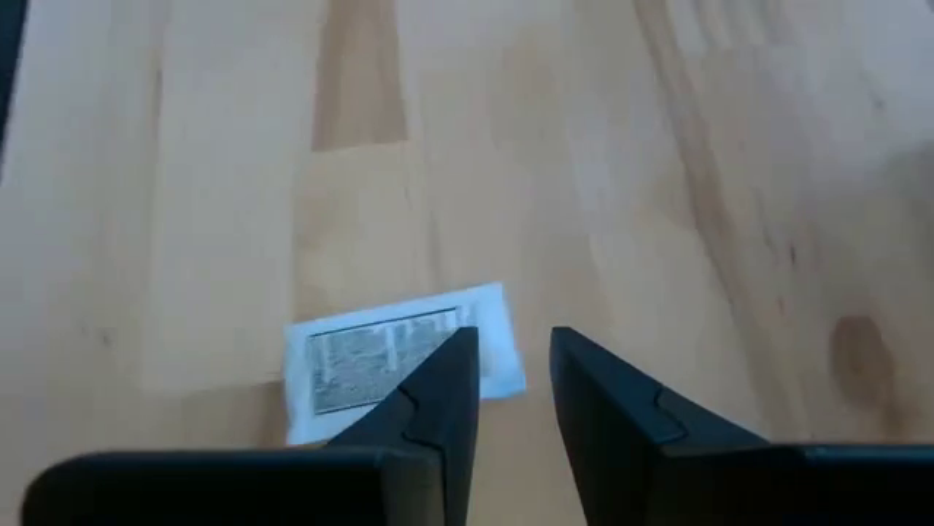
the square white-grey sachet located at <371, 358> left/right from fingers: Left by 4 centimetres.
gripper approach offset of the square white-grey sachet located at <371, 358>: 2 centimetres.
